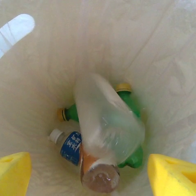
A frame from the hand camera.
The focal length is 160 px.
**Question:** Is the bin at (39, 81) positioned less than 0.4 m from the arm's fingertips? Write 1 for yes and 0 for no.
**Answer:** 1

